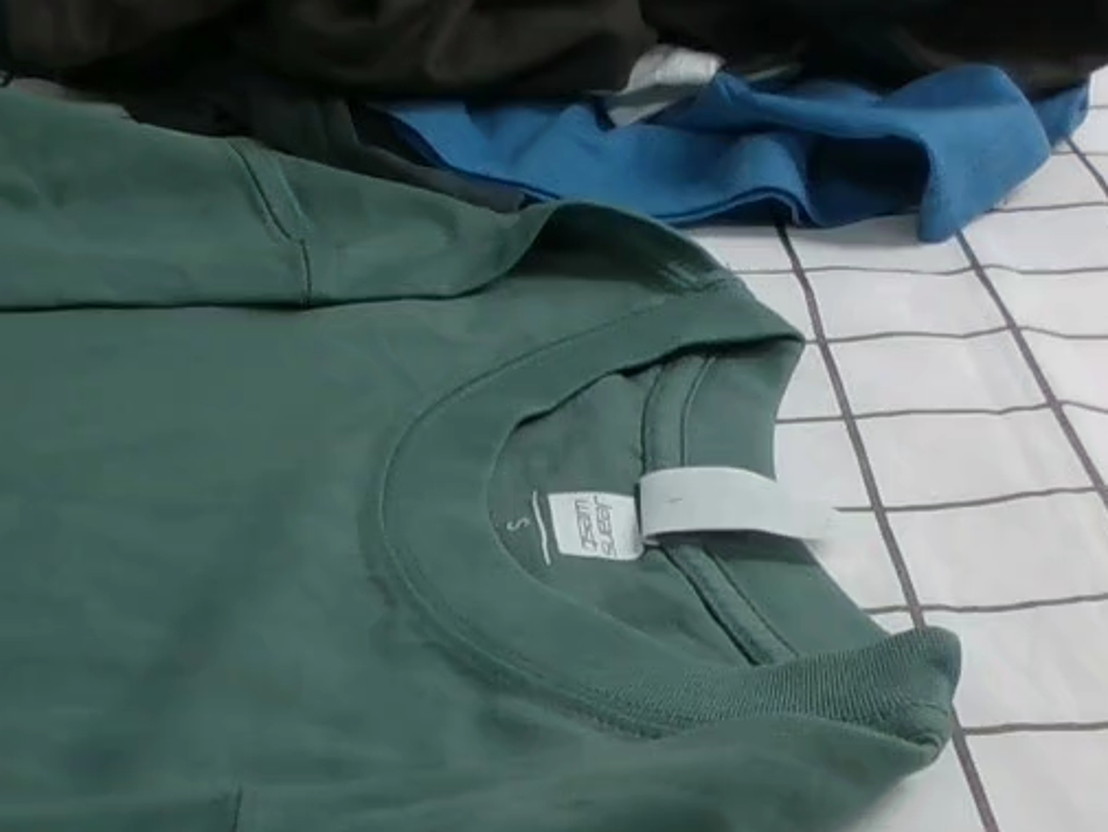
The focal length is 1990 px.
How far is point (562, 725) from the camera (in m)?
0.38
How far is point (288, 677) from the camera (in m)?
0.39
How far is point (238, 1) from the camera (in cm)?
59.8
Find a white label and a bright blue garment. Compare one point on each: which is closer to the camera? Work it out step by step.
White label: at (593, 516), depth ≈ 43.6 cm
Bright blue garment: at (817, 150), depth ≈ 55.6 cm
Comparison: 43.6 < 55.6
Closer to the camera: white label
